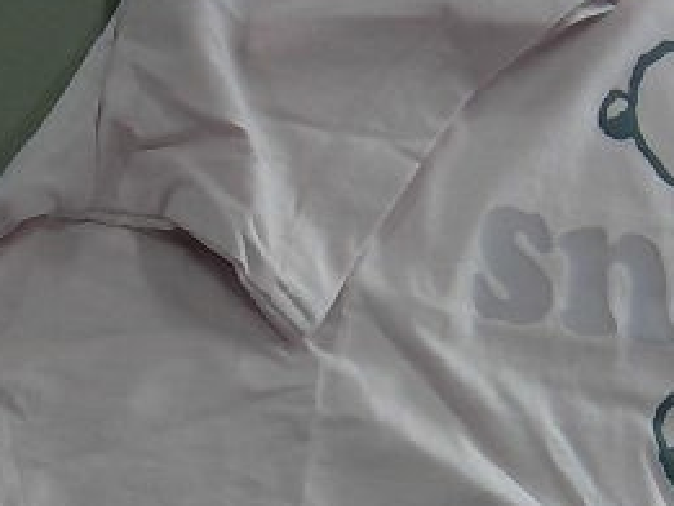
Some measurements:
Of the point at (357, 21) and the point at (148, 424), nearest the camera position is the point at (148, 424).
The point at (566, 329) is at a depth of 35 cm.
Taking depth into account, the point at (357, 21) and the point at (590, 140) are 8 cm apart.
